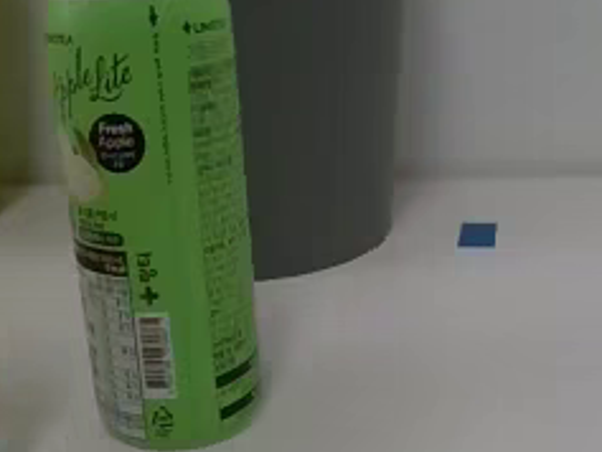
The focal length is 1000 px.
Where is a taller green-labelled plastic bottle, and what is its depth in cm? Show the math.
Position in the image: (140, 52)
Edge pixels: (61, 153), (240, 135)
Span in pixels = √((240 − 61)² + (153 − 135)²) = 180 px
Physical span ≈ 6.1 cm
Depth = focal length × physical span ÷ span in pixels = 1000 × 6.1 ÷ 180 = 33.9 cm
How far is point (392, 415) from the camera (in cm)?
37.1
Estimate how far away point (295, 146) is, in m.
0.480
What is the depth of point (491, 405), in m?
0.371
